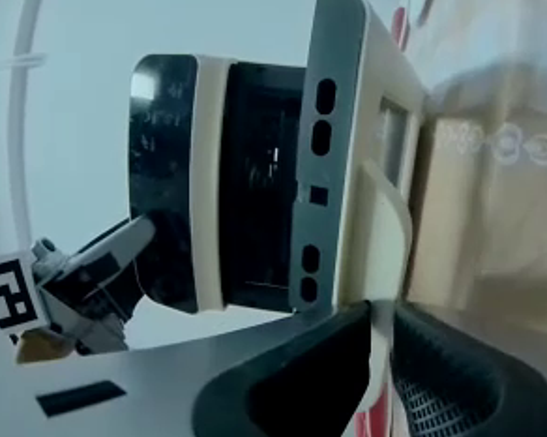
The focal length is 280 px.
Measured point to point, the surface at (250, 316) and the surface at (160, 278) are 66.5 cm apart.
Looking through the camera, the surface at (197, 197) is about 27.2 cm away.
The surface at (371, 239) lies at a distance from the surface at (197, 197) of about 19.9 cm.
